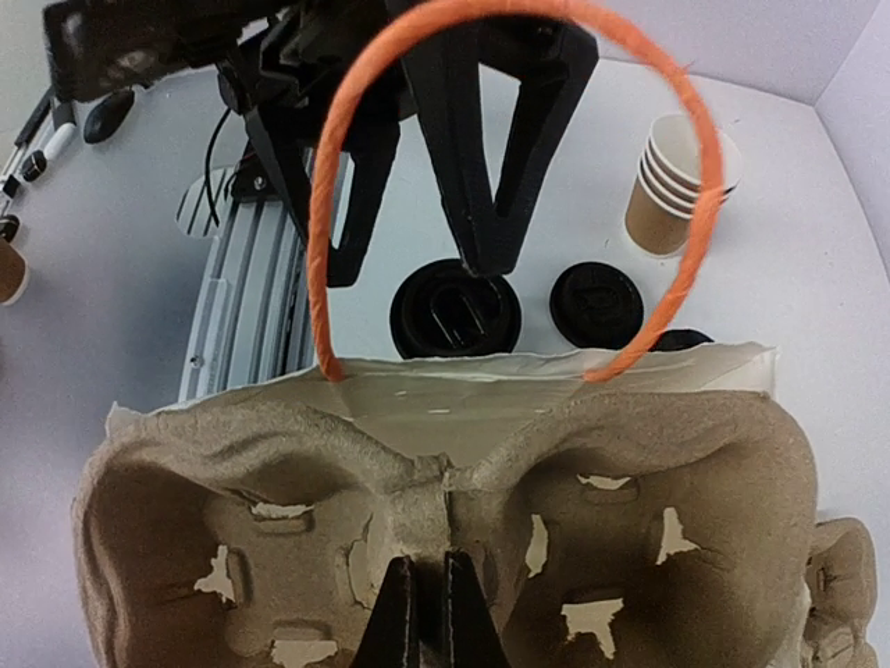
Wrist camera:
**Question:** Does the black lid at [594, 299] fall inside the right half of the frame?
**Answer:** Yes

**Question:** In which direction, left or right, would the brown paper cup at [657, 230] travel across the frame if it were taken away from the middle?
**Answer:** Right

**Question:** With a left-right mirroring error, which side of the gripper would the brown paper cup show up on in the camera image, left or right?
**Answer:** Left

**Question:** Which side of the image is free of the black lid, left or right?
**Answer:** Left

